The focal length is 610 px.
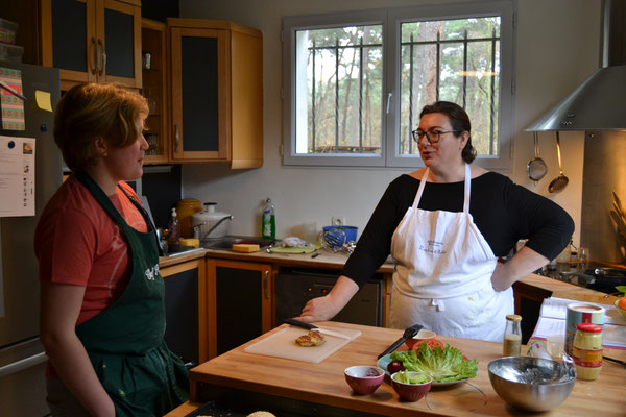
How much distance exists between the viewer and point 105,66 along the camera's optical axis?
3293mm

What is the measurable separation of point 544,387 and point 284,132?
10.2ft

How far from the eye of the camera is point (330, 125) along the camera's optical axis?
4.15m

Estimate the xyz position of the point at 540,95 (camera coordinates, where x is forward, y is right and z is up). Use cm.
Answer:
(355, 132, 65)

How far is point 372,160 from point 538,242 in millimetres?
1744

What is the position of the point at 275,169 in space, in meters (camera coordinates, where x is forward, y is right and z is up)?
(4.25, -0.26, 0.27)

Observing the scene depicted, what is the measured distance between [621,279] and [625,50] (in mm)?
1153

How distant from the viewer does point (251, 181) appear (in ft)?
14.2

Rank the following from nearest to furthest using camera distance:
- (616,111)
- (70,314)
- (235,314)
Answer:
(70,314), (616,111), (235,314)

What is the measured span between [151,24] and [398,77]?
5.07ft

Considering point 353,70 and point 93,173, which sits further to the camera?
point 353,70

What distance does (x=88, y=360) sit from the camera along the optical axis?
1437 millimetres

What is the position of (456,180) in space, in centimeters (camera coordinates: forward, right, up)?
(237, 55, 11)

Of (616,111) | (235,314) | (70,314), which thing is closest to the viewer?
(70,314)

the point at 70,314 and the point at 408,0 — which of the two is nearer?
the point at 70,314

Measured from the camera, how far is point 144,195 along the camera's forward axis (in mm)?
4066

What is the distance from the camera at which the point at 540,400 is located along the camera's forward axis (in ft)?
4.32

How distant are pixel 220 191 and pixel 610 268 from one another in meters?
2.56

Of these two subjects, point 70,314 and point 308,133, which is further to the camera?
point 308,133

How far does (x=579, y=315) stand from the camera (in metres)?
1.69

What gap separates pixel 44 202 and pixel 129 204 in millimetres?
1101

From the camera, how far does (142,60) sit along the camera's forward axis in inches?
151

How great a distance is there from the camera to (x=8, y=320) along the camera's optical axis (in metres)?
2.51
